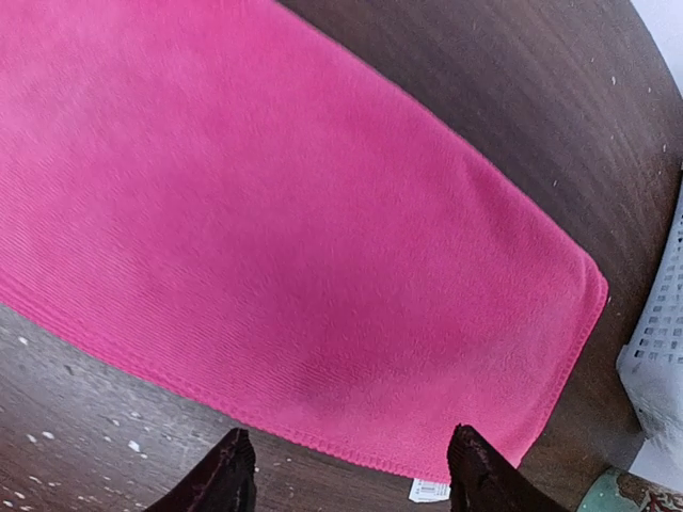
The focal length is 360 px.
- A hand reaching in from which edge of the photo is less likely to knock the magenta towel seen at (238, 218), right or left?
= right
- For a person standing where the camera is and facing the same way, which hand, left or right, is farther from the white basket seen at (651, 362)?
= left
